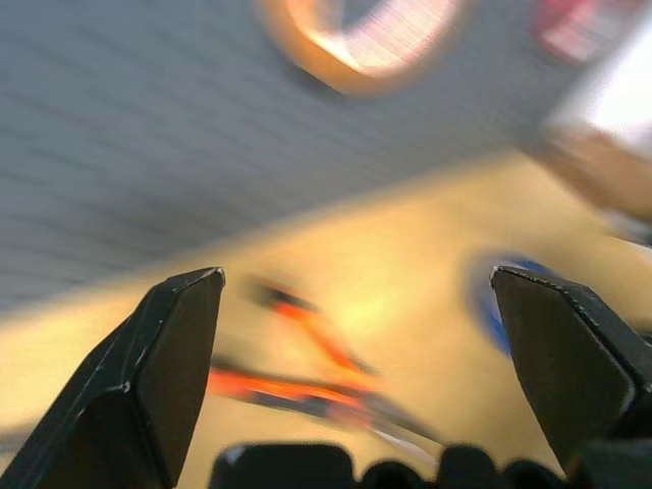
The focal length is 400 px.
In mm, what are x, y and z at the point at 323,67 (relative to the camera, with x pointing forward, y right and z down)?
(222, -2, -99)

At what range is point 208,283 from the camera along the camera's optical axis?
9.5 centimetres

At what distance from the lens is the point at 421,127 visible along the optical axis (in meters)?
0.357

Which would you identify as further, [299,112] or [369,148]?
[369,148]

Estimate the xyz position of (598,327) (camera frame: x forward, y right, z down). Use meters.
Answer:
(0.069, 0.047, 0.014)

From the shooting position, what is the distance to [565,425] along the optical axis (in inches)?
2.94

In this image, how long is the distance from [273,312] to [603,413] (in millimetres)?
242

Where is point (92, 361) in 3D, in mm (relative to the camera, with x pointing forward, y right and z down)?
(64, -38, 19)

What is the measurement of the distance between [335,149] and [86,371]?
258mm

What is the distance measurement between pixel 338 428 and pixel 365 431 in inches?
0.72

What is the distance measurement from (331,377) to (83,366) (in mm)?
224

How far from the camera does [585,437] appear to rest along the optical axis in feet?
0.227

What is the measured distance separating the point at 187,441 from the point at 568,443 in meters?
0.072

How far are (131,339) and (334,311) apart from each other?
250 mm

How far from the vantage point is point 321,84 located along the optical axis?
23.3 centimetres

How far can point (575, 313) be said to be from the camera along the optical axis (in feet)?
0.242

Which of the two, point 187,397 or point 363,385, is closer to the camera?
point 187,397

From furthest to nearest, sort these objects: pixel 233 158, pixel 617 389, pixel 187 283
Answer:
1. pixel 233 158
2. pixel 187 283
3. pixel 617 389

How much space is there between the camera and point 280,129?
0.802 feet

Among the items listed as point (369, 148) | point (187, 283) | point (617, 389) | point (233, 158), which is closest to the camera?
point (617, 389)

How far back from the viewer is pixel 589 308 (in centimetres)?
7.4

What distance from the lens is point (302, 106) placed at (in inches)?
9.40

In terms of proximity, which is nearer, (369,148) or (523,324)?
(523,324)
